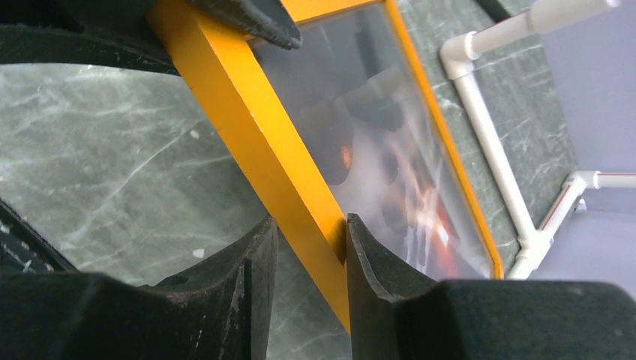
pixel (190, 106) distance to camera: 28.3 centimetres.
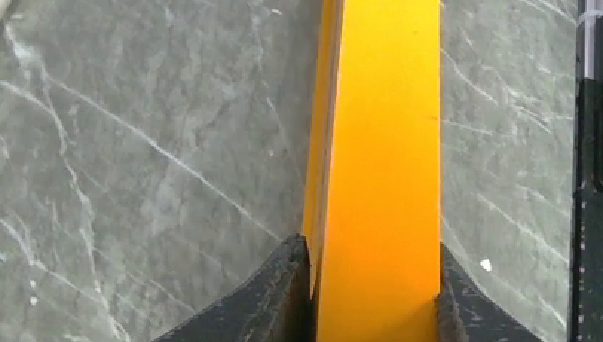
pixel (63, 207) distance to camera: 43.6 centimetres.
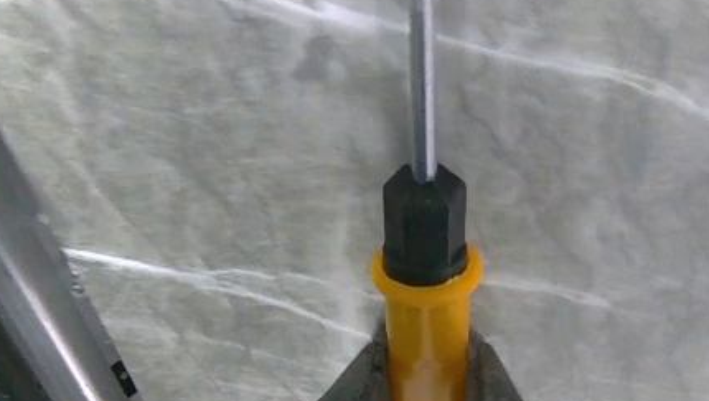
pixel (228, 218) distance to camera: 13.5 centimetres.
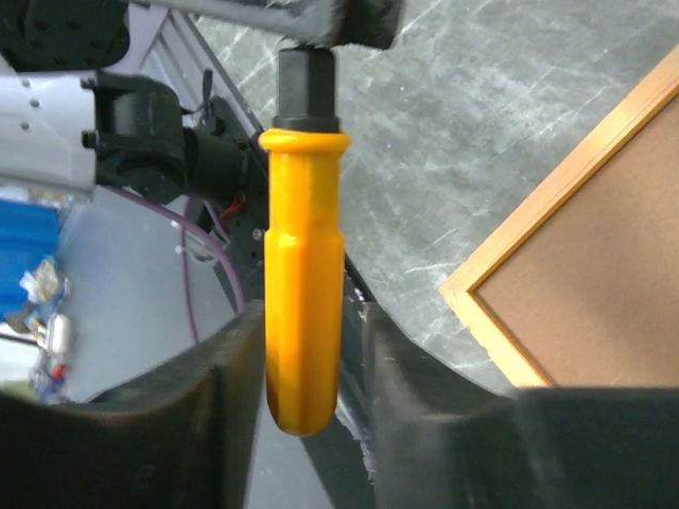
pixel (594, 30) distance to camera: 26.5 centimetres.
